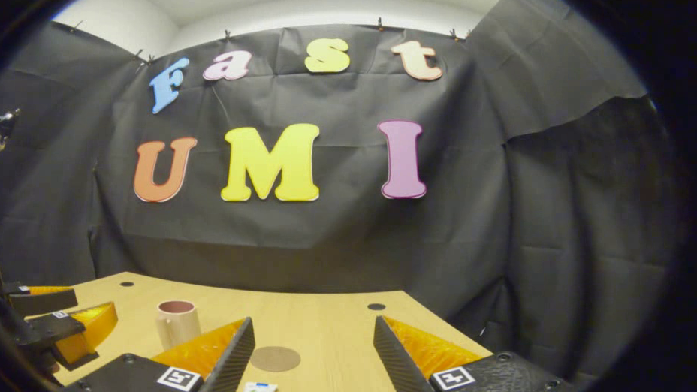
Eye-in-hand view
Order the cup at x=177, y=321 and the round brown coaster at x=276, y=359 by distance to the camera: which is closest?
It's the cup.
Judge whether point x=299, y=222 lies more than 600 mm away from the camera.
yes
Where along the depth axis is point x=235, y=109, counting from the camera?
Looks like 86 cm.
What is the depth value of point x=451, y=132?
81 cm.
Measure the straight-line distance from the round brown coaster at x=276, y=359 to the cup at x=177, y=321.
roughly 19 cm
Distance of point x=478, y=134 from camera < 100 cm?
yes
